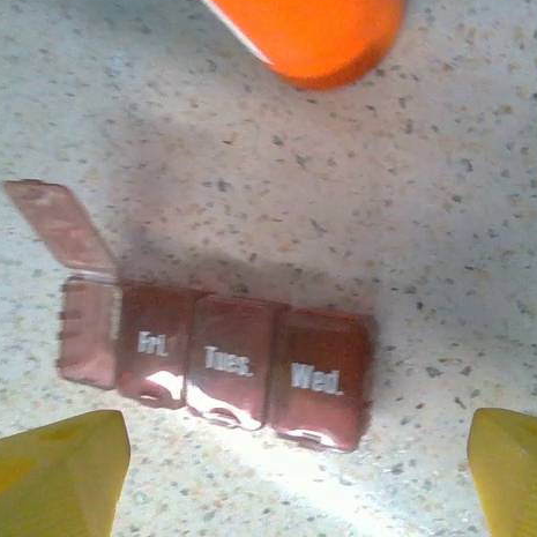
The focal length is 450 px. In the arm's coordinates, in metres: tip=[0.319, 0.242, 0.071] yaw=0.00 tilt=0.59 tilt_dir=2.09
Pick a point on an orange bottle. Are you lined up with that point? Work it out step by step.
Orange bottle: at (320, 34)
Where the gripper would land: (339, 390)
Offset right in the picture ~ 0.000 m
Offset up in the picture ~ 0.095 m
Picture right, in the arm's axes = (cos(yaw), sin(yaw)) = (cos(0.00), sin(0.00)) = (1.000, 0.000)
Picture up, in the arm's axes = (-sin(yaw), cos(yaw)) = (0.000, 1.000)
Move = offset right * picture right + offset up * picture up = 0.000 * (1.000, 0.000) + 0.095 * (0.000, 1.000) = (0.000, 0.095) m
Goal = tip + move = (0.319, 0.242) + (0.000, 0.095) = (0.319, 0.337) m
Distance to move = sqrt(0.000**2 + 0.095**2) = 0.095 m
Lined up (within 0.02 m)? 0.095 >= 0.02, so no
